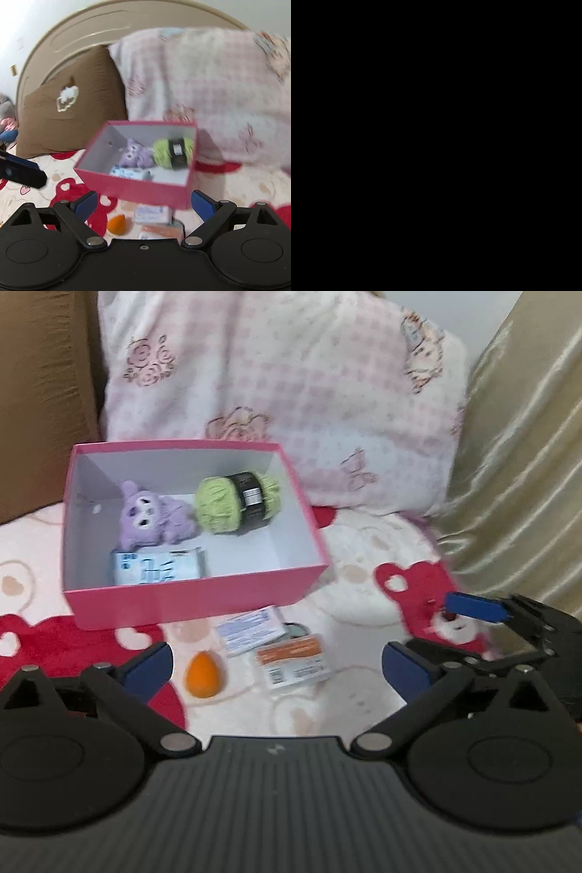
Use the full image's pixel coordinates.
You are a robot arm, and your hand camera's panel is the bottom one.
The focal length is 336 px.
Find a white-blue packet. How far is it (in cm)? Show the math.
Location: (250, 634)
Edges: (245, 613), (257, 647)
Span in pixels = sqrt((257 - 245)^2 + (647 - 613)^2) = 36 px
Actual span: about 4.5 cm
Depth = focal length * actual span / span in pixels = 336 * 4.5 / 36 = 42.0 cm
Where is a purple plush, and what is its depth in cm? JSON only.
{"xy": [154, 515], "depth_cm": 41.6}
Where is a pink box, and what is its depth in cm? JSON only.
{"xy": [199, 600], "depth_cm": 35.8}
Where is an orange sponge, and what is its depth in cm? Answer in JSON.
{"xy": [203, 675], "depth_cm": 34.5}
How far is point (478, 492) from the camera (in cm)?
82.5
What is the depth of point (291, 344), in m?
0.386
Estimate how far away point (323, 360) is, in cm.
41.3
